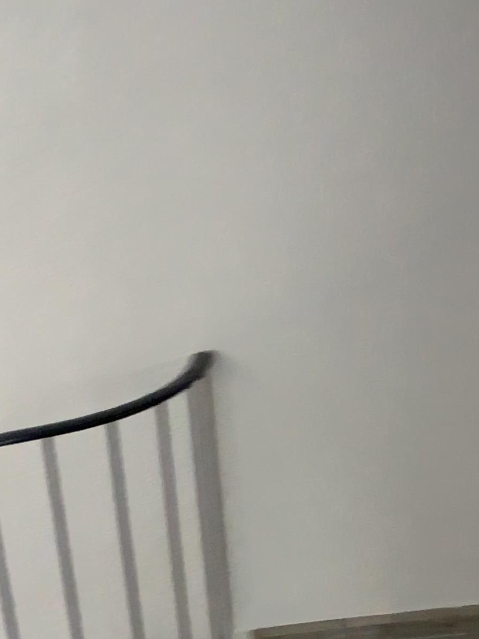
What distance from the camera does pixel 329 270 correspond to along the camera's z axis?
2.15 m

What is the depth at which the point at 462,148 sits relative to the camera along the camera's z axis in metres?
2.11

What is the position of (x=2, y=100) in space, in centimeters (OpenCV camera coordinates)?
(-54, -50, 199)

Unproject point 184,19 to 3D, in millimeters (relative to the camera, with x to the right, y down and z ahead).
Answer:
(-123, -671, 1979)

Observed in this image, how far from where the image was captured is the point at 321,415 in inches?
88.5

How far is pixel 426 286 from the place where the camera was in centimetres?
219

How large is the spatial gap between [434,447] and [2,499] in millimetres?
1164

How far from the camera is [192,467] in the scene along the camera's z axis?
2266mm

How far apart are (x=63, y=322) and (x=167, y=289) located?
27cm

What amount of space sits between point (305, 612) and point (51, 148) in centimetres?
145

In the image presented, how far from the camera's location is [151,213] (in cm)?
209

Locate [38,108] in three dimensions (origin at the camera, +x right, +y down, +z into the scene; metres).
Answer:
(-0.46, -0.48, 2.01)

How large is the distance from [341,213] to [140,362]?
0.63 m

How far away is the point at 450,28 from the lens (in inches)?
79.9

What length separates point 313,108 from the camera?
205 cm

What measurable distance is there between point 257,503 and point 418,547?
49cm

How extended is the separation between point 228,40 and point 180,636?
1589mm

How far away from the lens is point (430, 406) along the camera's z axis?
2267 mm
